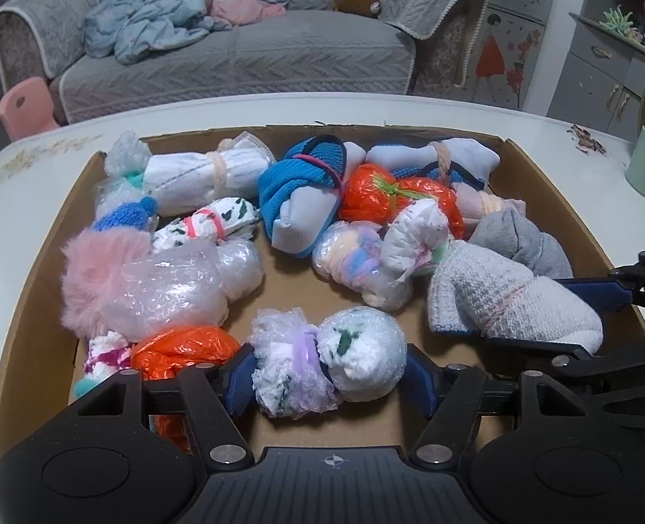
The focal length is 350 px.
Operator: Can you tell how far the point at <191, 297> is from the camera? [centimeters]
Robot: 14.5 centimeters
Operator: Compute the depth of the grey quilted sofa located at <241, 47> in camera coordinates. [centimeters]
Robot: 88.5 centimeters
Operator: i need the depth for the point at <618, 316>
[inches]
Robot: 5.8 inches
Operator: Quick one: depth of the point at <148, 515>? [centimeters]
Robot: 3.9 centimeters
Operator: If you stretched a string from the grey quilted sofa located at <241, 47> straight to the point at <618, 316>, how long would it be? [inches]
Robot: 42.5 inches
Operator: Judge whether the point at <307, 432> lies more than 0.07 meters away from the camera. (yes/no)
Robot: yes
